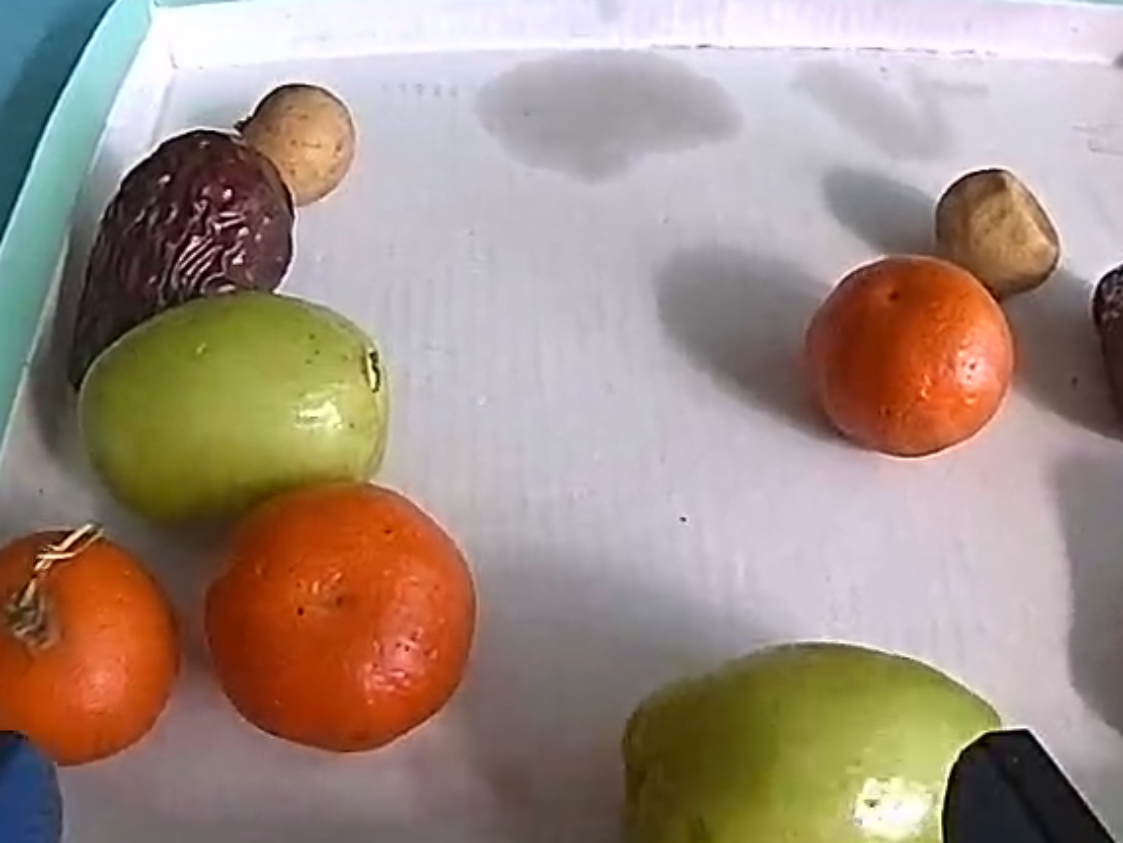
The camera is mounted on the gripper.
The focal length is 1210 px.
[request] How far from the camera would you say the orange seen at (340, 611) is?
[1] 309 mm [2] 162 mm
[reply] [2]
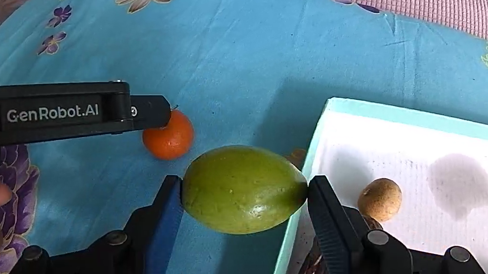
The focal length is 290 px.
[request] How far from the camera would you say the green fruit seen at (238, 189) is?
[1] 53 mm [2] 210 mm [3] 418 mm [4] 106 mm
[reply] [4]
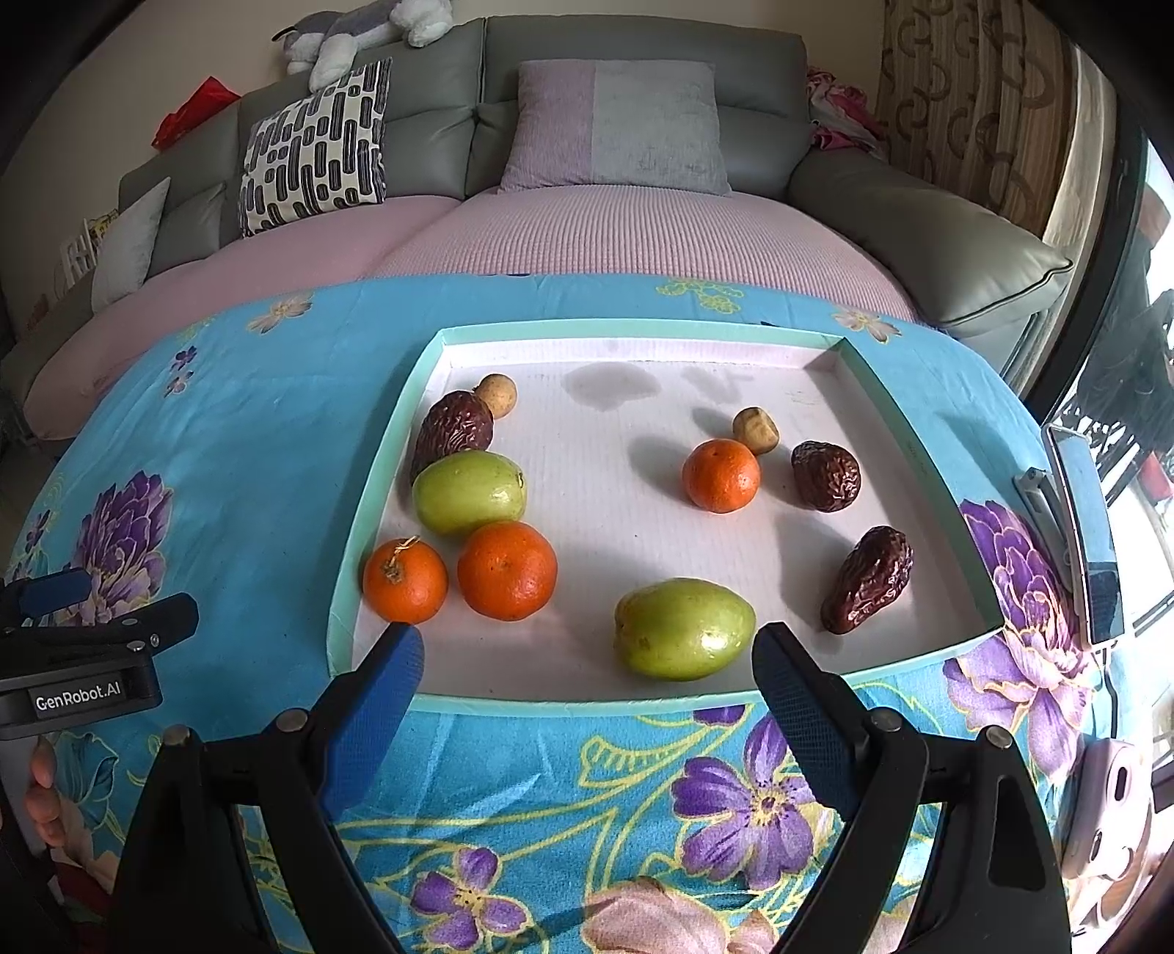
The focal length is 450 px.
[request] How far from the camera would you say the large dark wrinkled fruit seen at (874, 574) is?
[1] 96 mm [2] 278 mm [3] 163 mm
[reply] [3]
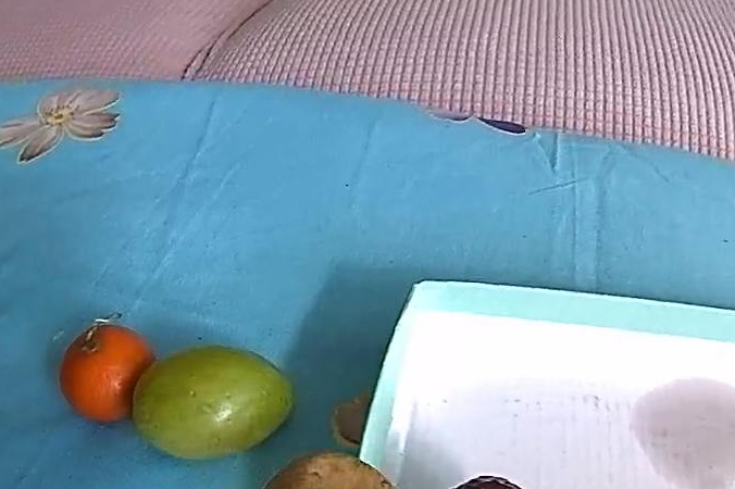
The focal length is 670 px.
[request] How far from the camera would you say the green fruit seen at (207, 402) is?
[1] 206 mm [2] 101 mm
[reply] [1]
